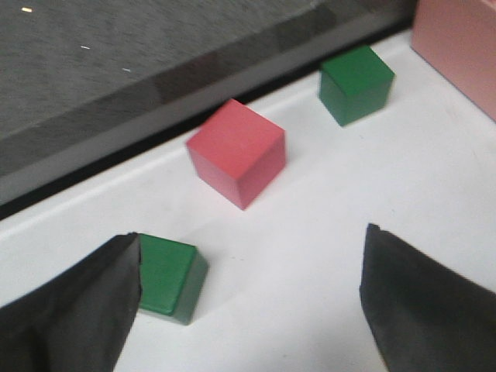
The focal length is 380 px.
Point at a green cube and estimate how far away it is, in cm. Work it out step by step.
Location: (170, 277)
Edge pixels: (159, 315), (176, 242)
Size in the image = sqrt((176 - 159)**2 + (315 - 242)**2) = 75 px
Actual size ~ 5.0 cm
Depth = focal length * actual size / size in the image = 380 * 5.0 / 75 = 25.3 cm
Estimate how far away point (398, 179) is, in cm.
33.7
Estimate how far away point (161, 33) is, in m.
0.329
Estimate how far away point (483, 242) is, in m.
0.301
